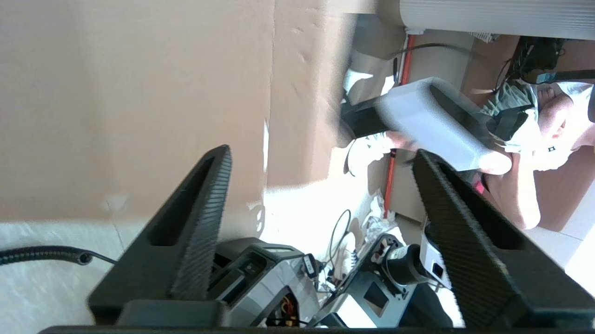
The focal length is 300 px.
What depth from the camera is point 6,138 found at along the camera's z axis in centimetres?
33.2

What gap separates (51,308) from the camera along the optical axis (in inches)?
21.72

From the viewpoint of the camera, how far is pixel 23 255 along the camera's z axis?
1.592 feet
